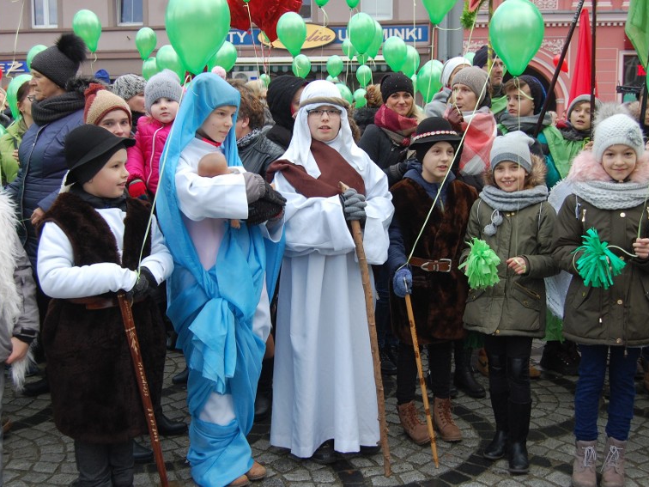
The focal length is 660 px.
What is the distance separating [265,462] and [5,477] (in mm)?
1368

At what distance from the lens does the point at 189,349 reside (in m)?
3.30

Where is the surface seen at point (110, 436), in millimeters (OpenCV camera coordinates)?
(-940, 848, 2925)

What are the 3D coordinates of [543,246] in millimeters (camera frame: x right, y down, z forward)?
(1155, 14, 3491)

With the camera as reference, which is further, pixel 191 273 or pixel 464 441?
pixel 464 441

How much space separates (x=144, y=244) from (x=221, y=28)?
117cm

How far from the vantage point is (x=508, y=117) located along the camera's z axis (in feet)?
16.3

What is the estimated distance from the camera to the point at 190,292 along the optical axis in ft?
10.6

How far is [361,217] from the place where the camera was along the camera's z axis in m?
3.49

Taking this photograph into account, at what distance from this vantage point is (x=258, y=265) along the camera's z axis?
133 inches

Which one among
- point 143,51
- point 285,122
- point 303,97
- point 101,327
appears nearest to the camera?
point 101,327

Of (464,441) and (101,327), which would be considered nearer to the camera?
(101,327)

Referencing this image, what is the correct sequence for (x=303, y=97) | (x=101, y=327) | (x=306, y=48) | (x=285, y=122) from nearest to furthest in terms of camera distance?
(x=101, y=327)
(x=303, y=97)
(x=285, y=122)
(x=306, y=48)

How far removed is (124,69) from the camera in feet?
66.0

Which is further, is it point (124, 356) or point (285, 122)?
point (285, 122)

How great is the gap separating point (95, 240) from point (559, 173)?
11.2 feet

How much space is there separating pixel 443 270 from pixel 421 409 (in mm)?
1114

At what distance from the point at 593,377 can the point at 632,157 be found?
112cm

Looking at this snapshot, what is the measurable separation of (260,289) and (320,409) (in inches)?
31.3

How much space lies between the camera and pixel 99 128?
9.98 feet

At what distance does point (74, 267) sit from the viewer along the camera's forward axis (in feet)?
9.22

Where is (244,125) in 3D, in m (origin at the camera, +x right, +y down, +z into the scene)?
(-0.52, -0.77, 4.33)

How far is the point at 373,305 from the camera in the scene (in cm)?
361
